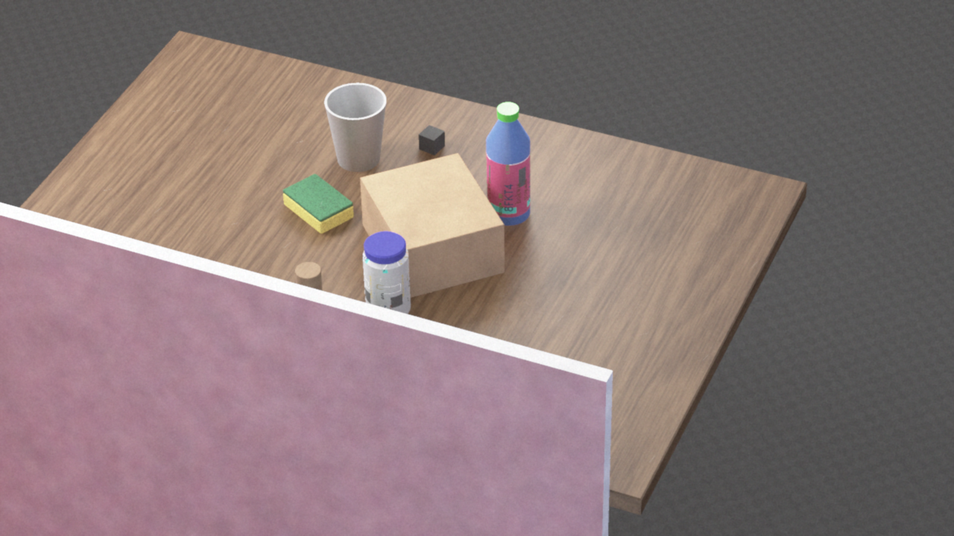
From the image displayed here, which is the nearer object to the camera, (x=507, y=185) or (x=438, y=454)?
(x=438, y=454)

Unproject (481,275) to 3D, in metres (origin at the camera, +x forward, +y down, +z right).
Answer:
(3.416, 0.011, 0.007)

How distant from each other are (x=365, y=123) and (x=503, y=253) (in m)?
0.31

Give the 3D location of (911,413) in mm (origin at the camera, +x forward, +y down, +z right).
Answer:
(4204, 251, 747)

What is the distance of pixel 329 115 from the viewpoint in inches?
139.80

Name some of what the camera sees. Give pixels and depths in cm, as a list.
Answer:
- jar [387,272]: 328.8 cm
- box [437,222]: 337.8 cm

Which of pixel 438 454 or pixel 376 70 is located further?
pixel 376 70

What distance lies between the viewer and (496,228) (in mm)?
3372

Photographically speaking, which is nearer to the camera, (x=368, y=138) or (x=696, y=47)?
(x=368, y=138)

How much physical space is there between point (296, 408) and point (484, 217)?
52.4 cm

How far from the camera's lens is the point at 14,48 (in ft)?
16.67

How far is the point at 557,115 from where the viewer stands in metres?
4.87

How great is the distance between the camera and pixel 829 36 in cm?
506.7

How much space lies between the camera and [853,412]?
420.9 cm

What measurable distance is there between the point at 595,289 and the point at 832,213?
1332 millimetres

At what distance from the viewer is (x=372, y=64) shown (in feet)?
16.46

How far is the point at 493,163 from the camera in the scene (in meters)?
3.45

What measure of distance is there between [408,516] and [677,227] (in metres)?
0.71
